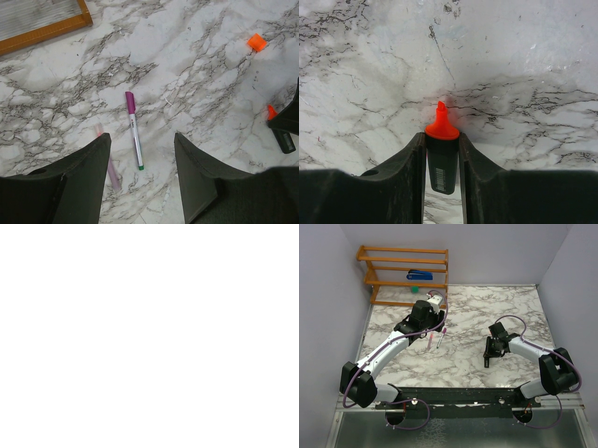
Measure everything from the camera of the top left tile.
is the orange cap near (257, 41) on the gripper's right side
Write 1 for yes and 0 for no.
1
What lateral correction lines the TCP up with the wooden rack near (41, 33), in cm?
Estimate: 18.2 centimeters to the left.
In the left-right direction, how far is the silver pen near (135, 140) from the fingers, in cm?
2.0 centimeters to the left.
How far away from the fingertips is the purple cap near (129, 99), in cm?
My estimate: 18.7 centimeters.
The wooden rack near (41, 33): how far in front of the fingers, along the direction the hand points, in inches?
Roughly 9.0 inches ahead of the tips.
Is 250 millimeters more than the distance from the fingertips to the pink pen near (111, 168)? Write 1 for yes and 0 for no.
1
